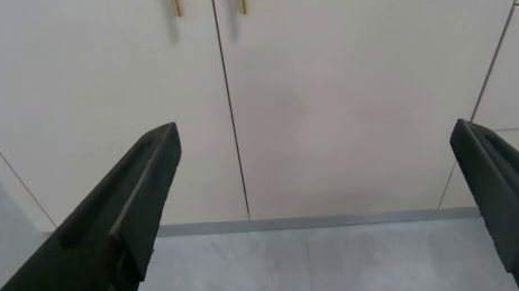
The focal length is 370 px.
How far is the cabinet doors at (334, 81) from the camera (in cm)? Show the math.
True size ≈ 38.7 cm
Opposite edges: (230, 81), (482, 81)
Size in the image = 482 − 230 = 252 px
Depth = focal length × true size ÷ size in the image = 370 × 38.7 ÷ 252 = 56.8 cm
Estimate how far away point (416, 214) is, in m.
0.876
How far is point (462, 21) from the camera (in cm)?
49.9
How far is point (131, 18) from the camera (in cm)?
48.3
